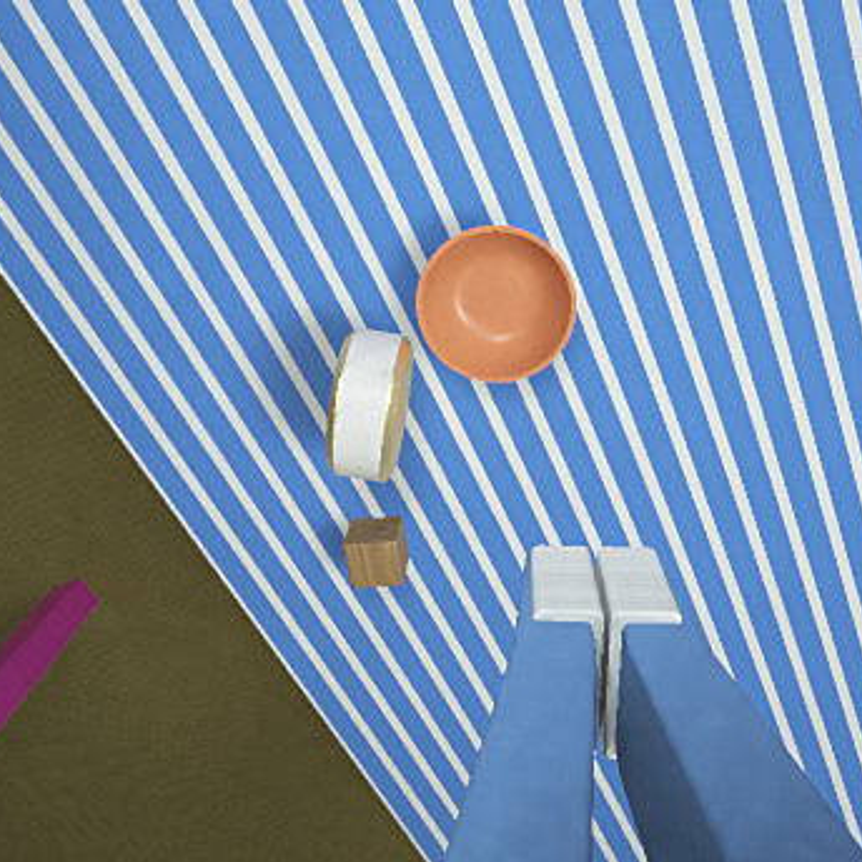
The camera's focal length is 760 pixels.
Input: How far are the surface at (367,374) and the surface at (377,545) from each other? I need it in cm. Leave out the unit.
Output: 14
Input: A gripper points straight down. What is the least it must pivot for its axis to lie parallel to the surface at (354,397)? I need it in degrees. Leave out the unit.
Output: 62
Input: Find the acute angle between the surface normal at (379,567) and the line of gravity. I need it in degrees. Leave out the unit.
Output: 0
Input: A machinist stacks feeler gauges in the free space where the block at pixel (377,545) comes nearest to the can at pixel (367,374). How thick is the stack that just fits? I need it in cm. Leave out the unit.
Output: 5
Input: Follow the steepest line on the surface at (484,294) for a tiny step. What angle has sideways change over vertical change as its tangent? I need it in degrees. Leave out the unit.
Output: 90
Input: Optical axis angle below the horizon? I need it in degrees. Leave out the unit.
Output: 64
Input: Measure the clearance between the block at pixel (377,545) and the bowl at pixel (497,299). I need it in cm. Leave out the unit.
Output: 12
